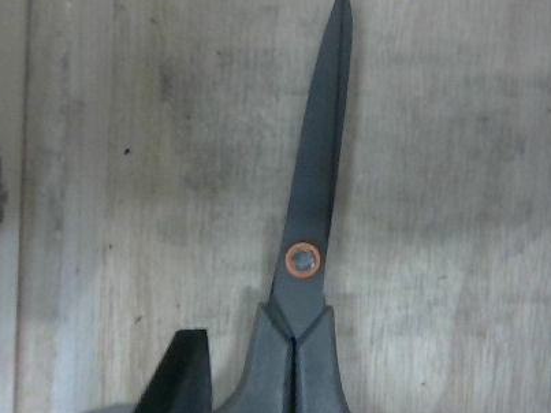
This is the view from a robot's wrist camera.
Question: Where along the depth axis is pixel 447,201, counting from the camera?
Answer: Estimated at 18.6 centimetres.

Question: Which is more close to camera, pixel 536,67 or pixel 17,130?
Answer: That's pixel 17,130.

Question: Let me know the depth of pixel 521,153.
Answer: Its depth is about 18.4 centimetres.

